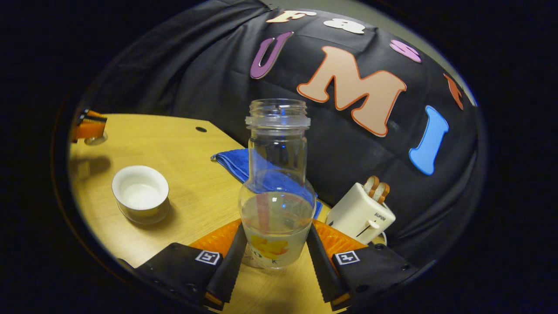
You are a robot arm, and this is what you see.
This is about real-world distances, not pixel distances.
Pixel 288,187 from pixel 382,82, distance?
542 mm.
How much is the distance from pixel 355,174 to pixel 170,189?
515 mm.
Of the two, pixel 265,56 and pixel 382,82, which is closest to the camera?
Pixel 382,82.
